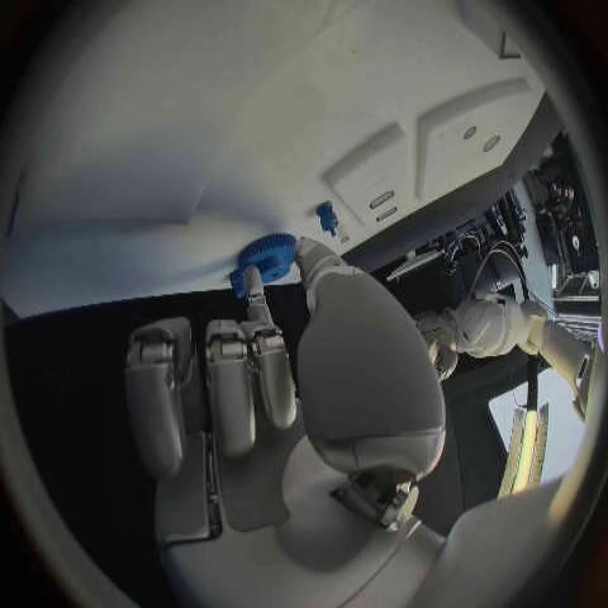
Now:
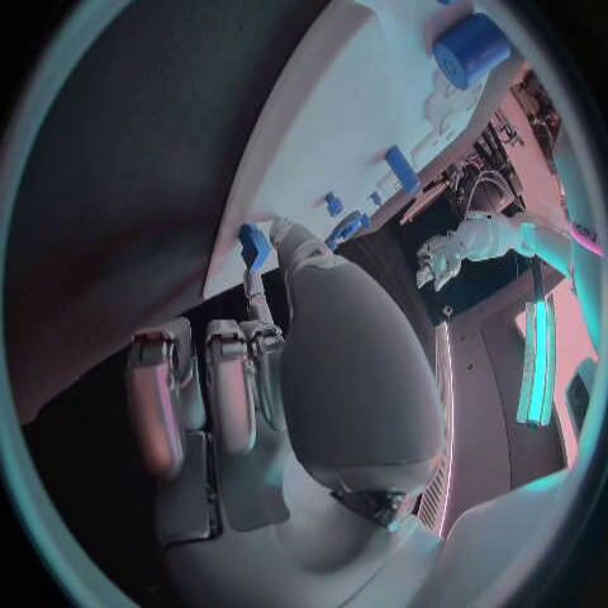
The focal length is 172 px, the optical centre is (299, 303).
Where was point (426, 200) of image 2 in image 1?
[417, 263]
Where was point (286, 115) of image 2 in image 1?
out of view
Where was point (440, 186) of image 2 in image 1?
[433, 253]
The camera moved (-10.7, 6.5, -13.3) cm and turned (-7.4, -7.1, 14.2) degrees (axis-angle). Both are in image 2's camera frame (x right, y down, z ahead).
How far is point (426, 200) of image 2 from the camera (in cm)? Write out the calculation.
Same point in image 1: (417, 263)
Lens distortion: too large to triangulate
Depth by eye ≈ 125.0 cm
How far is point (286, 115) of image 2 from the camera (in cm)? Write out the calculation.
Same point in image 1: out of view, so can't triangulate
Depth by eye ≈ 5.8 cm
